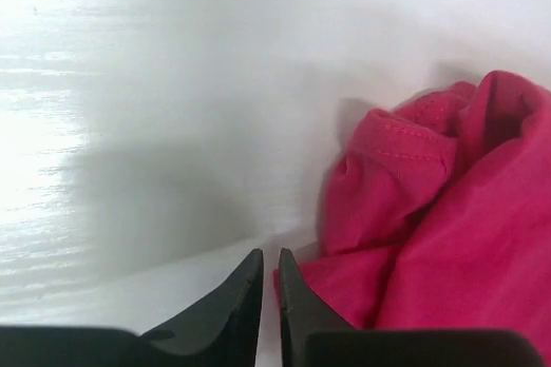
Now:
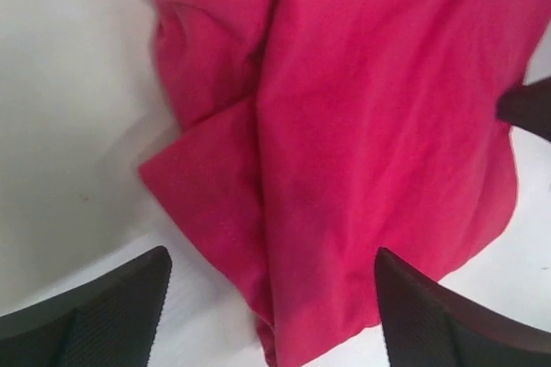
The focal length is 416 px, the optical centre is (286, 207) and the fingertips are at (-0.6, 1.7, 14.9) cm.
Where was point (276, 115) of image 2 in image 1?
[411, 272]
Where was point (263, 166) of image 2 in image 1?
[382, 312]
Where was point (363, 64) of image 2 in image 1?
[510, 254]
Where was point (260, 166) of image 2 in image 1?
[379, 310]
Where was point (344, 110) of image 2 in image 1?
[475, 289]
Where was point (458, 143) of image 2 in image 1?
out of view
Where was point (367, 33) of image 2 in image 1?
[524, 228]
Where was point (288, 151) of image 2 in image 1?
[411, 308]
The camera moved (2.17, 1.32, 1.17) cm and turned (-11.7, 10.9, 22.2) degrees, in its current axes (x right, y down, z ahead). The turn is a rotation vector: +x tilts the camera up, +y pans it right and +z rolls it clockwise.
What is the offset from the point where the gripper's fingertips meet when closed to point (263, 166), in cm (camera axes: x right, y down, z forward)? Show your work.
Match in image 1: (382, 312)
Lens distortion: small
Without the rotation = (382, 312) rotated by (11.7, -10.9, -22.2) degrees = (316, 198)
Parallax in x = 316 − 263 = 53 px
Pixels from centre = 316 − 286 = 30 px
Depth = (focal length × move right − pixels from centre × move ahead) ÷ parallax = (416 × 2.17 − 30 × 1.17) ÷ 53 = (902.72 − 35.1) ÷ 53 = 867.62 ÷ 53 = 16.4 cm
Right of the camera = (x − centre x) × depth ÷ focal length = (263 − 286) × 16.4 ÷ 416 = -0.9 cm
Down from the camera = (y − centre y) × depth ÷ focal length = (166 − 207) × 16.4 ÷ 416 = -1.6 cm
Offset = (right, down, depth) − fingertips = (-0.9, -1.6, 16.4) − (-0.6, 1.7, 14.9) = (-0.3, -3.3, 1.5) cm
Between the fingers? no
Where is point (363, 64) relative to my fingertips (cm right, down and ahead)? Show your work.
Match in image 1: (510, 254)
Lens distortion: small
Without the rotation = (510, 254) rotated by (11.7, -10.9, -22.2) degrees = (406, 102)
Parallax in x = 406 − 363 = 43 px
Pixels from centre = 406 − 286 = 120 px
Depth = (focal length × move right − pixels from centre × move ahead) ÷ parallax = (416 × 2.17 − 120 × 1.17) ÷ 43 = (902.72 − 140.4) ÷ 43 = 762.32 ÷ 43 = 17.7 cm
Right of the camera = (x − centre x) × depth ÷ focal length = (363 − 286) × 17.7 ÷ 416 = 3.3 cm
Down from the camera = (y − centre y) × depth ÷ focal length = (64 − 207) × 17.7 ÷ 416 = -6.1 cm
Offset = (right, down, depth) − fingertips = (3.3, -6.1, 17.7) − (-0.6, 1.7, 14.9) = (3.9, -7.8, 2.8) cm
Between the fingers? no
